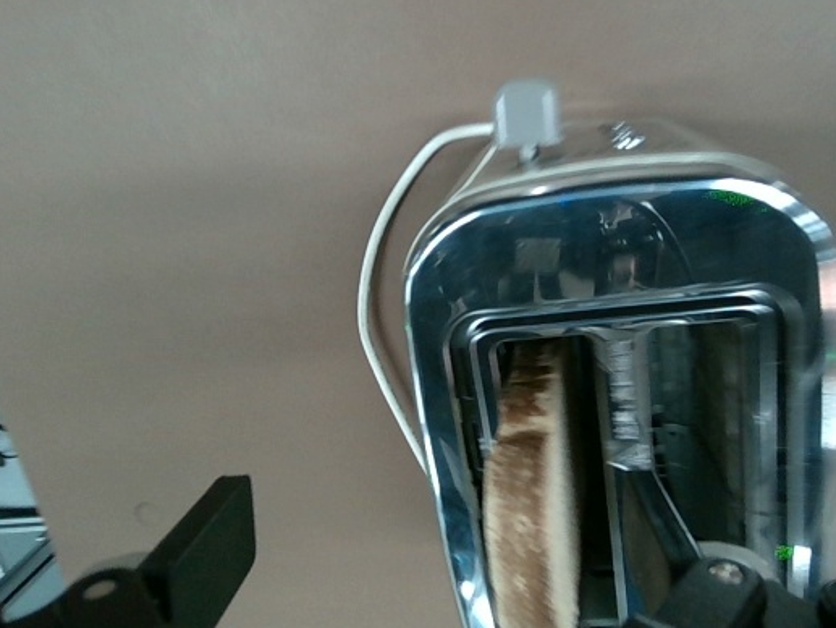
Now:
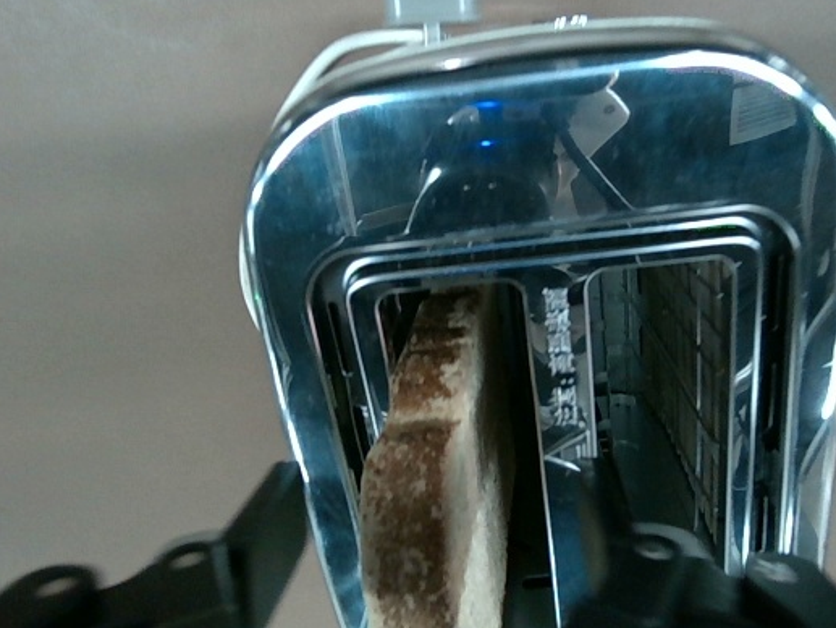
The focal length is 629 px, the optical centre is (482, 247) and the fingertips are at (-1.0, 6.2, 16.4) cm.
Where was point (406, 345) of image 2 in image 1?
[509, 378]
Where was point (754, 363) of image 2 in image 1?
[767, 398]
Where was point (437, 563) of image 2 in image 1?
[536, 524]
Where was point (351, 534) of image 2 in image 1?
[466, 516]
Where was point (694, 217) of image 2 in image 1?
[720, 291]
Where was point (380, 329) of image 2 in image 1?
[496, 366]
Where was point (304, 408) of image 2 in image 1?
[439, 422]
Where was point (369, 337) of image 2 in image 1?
[487, 372]
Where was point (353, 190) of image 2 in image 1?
[479, 272]
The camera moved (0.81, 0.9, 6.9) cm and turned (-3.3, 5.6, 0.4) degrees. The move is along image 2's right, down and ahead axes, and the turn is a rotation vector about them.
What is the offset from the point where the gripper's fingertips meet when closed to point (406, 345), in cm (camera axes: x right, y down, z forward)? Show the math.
Same point in image 1: (509, 378)
Lens distortion: small
Corrected for the turn = (509, 378) rotated by (3.3, -5.6, -0.4) degrees = (448, 341)
Shift in x = 448 − 406 = 42 px
Pixels from centre = 448 − 482 = -34 px
Depth = (focal length × move right − pixels from centre × move ahead) / shift = (629 × 0.81 − (-34) × 6.9) / 42 = (509.49 − (-234.6)) / 42 = 744.09 / 42 = 17.7 cm
Right of the camera = (x − centre x) × depth / focal length = (406 − 482) × 17.7 / 629 = -2.1 cm
Down from the camera = (y − centre y) × depth / focal length = (345 − 247) × 17.7 / 629 = 2.8 cm
Offset = (right, down, depth) − fingertips = (-2.1, 2.8, 17.7) − (-1.0, 6.2, 16.4) = (-1.1, -3.4, 1.3) cm
If I closed now, would that point be between the fingertips? no
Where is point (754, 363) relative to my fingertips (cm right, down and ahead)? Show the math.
Same point in image 1: (767, 398)
Lens distortion: small
Corrected for the turn = (767, 398) rotated by (3.3, -5.6, -0.4) degrees = (694, 354)
Shift in x = 694 − 754 = -60 px
Pixels from centre = 694 − 482 = 212 px
Depth = (focal length × move right − pixels from centre × move ahead) / shift = (629 × 0.81 − 212 × 6.9) / (-60) = (509.49 − 1462.8) / (-60) = -953.31 / (-60) = 15.9 cm
Right of the camera = (x − centre x) × depth / focal length = (754 − 482) × 15.9 / 629 = 6.9 cm
Down from the camera = (y − centre y) × depth / focal length = (363 − 247) × 15.9 / 629 = 2.9 cm
Offset = (right, down, depth) − fingertips = (6.9, 2.9, 15.9) − (-1.0, 6.2, 16.4) = (7.9, -3.3, -0.5) cm
If I closed now, would that point be between the fingertips? no
